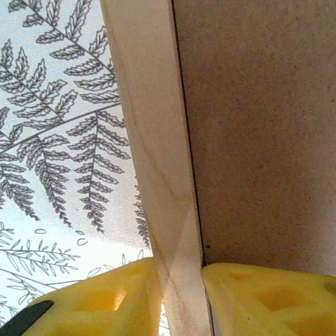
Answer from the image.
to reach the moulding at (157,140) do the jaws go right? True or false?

False

